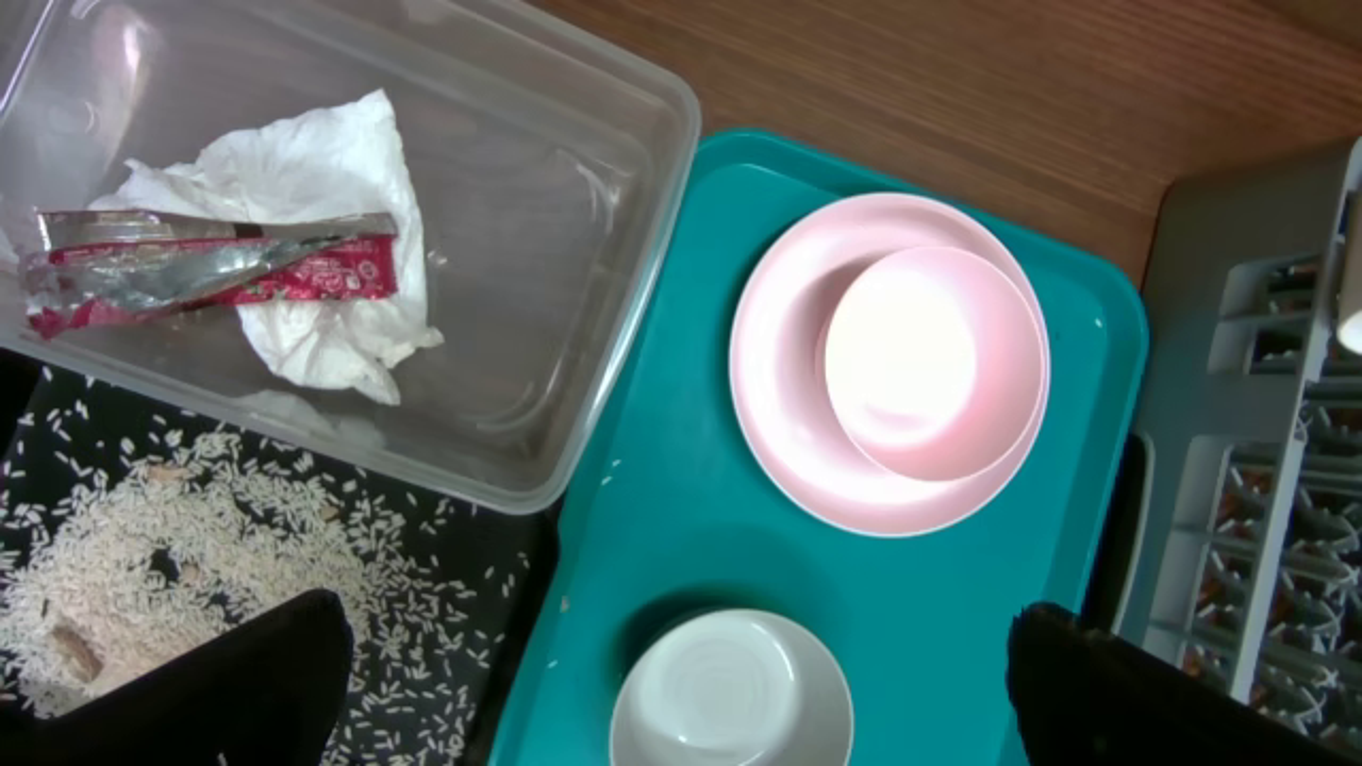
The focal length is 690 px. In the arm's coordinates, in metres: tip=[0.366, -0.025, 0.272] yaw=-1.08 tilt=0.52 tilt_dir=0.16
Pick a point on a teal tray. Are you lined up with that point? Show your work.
Teal tray: at (688, 539)
Going straight down, the gripper lands at: (584, 463)
Offset right in the picture ≈ 0.057 m
Offset up in the picture ≈ -0.040 m
Picture right, in the arm's axes = (cos(yaw), sin(yaw)) = (cos(-1.08), sin(-1.08)) = (0.471, -0.882)
Picture up, in the arm's axes = (-sin(yaw), cos(yaw)) = (0.882, 0.471)
Move = offset right × picture right + offset up × picture up = 0.057 × (0.471, -0.882) + (-0.040) × (0.882, 0.471) = (-0.008, -0.069) m
New position = tip + move = (0.366, -0.025) + (-0.008, -0.069) = (0.358, -0.094) m
Distance to move = √((-0.008)² + (-0.069)²) = 0.069 m
Lined up (within 0.02 m)? 0.069 ≥ 0.02, so no
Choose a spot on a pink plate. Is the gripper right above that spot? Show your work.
Pink plate: at (848, 490)
Going straight down, the gripper lands at: (584, 463)
Offset right in the picture ≈ 0.143 m
Offset up in the picture ≈ -0.014 m
Picture right, in the arm's axes = (cos(yaw), sin(yaw)) = (cos(-1.08), sin(-1.08)) = (0.471, -0.882)
Picture up, in the arm's axes = (-sin(yaw), cos(yaw)) = (0.882, 0.471)
Move = offset right × picture right + offset up × picture up = 0.143 × (0.471, -0.882) + (-0.014) × (0.882, 0.471) = (0.055, -0.133) m
New position = tip + move = (0.366, -0.025) + (0.055, -0.133) = (0.421, -0.158) m
Distance to move = √(0.055² + (-0.133)²) = 0.144 m
Lined up (within 0.02 m)? 0.144 ≥ 0.02, so no
